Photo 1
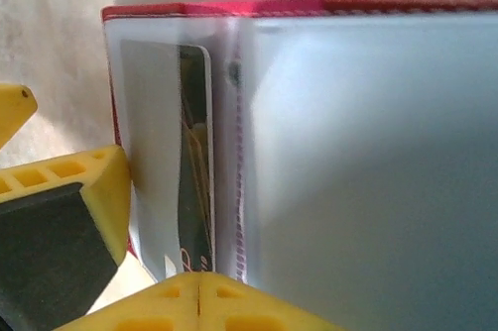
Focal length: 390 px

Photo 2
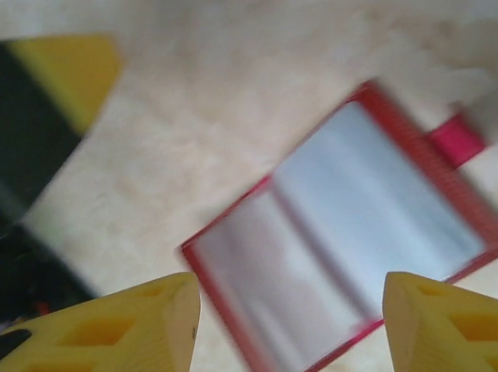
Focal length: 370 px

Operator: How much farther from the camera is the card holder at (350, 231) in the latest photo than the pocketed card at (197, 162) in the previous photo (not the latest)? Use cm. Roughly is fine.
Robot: 9 cm
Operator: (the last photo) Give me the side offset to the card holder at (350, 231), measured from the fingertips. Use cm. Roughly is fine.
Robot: 3 cm right
